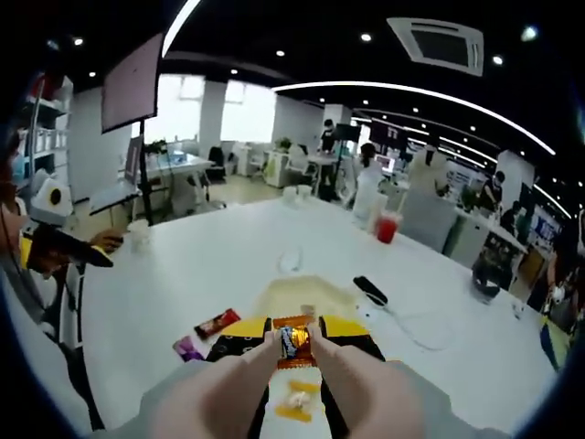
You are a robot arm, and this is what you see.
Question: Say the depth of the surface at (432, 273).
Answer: About 0.57 meters

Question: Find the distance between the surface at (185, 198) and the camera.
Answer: About 2.44 meters

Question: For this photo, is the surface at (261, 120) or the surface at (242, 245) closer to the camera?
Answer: The surface at (242, 245)

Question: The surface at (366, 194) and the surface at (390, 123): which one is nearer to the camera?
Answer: The surface at (366, 194)

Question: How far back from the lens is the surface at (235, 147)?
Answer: About 4.59 meters

